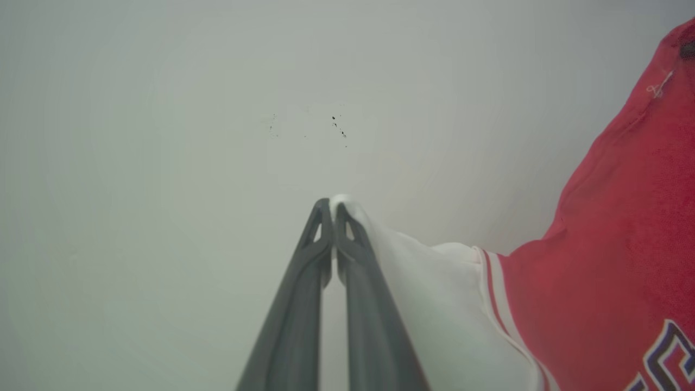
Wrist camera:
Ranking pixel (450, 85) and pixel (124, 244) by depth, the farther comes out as pixel (450, 85).
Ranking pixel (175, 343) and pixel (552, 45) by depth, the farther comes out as pixel (552, 45).
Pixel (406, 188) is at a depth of 18 inches.
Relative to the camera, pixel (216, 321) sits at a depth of 16 inches.
